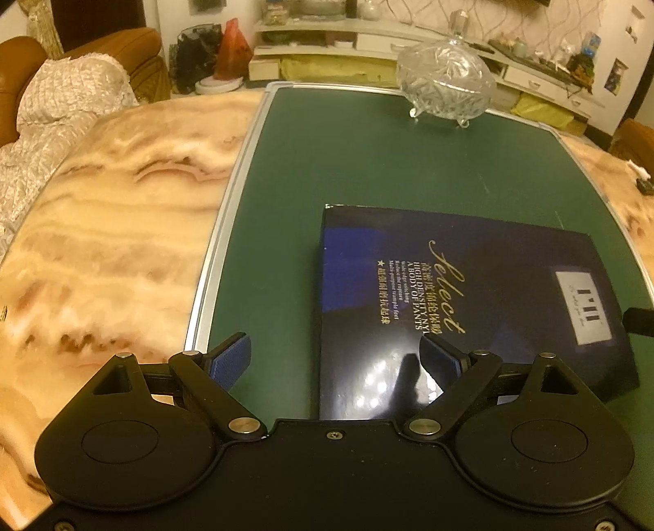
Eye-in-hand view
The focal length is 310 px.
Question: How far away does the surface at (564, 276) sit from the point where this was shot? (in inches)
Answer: 7.9 inches

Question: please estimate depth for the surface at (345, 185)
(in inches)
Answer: 12.2 inches

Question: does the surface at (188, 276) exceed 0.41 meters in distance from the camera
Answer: No

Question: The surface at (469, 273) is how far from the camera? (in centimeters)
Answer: 19.6 centimeters

